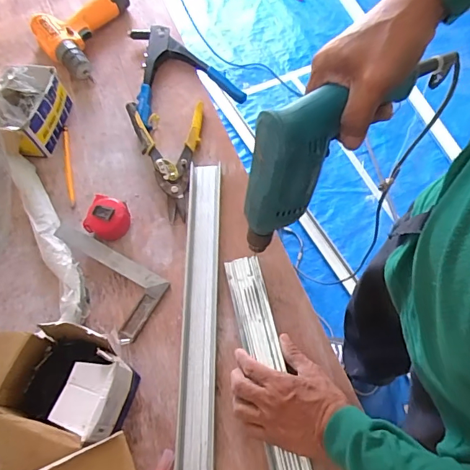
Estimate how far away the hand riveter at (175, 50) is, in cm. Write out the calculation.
Opposite edges: (142, 122), (244, 93)
Real size across the view ≈ 20.4 cm
Apparent size = √((244 − 142)² + (122 − 93)²) = 106 px
Focal length ≈ 430 px
Depth = focal length × real size ÷ apparent size = 430 × 20.4 ÷ 106 = 82.8 cm
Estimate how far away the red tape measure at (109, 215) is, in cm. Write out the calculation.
Opposite edges: (88, 209), (129, 229)
Real size across the view ≈ 7.2 cm
Apparent size = √((129 − 88)² + (229 − 209)²) = 46 px
Depth = focal length × real size ÷ apparent size = 430 × 7.2 ÷ 46 = 67.3 cm
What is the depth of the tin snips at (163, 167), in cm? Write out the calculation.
Opposite edges: (129, 103), (184, 222)
Real size across the view ≈ 22.3 cm
Apparent size = √((184 − 129)² + (222 − 103)²) = 131 px
Depth = focal length × real size ÷ apparent size = 430 × 22.3 ÷ 131 = 73.2 cm
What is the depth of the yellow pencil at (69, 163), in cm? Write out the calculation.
Opposite edges: (64, 127), (72, 208)
Real size across the view ≈ 14.3 cm
Apparent size = √((72 − 64)² + (208 − 127)²) = 81 px
Depth = focal length × real size ÷ apparent size = 430 × 14.3 ÷ 81 = 75.9 cm
